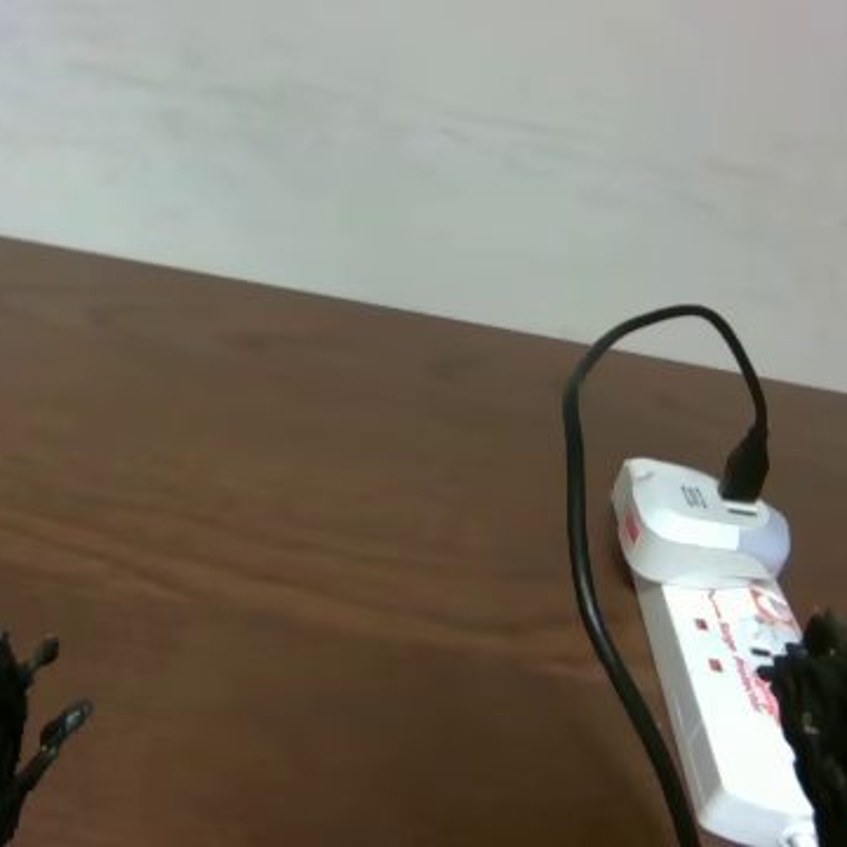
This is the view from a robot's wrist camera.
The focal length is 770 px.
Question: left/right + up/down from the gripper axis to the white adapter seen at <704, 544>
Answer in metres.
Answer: 0.140 metres right / 0.123 metres down.

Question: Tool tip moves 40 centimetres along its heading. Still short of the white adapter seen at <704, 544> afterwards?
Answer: No.

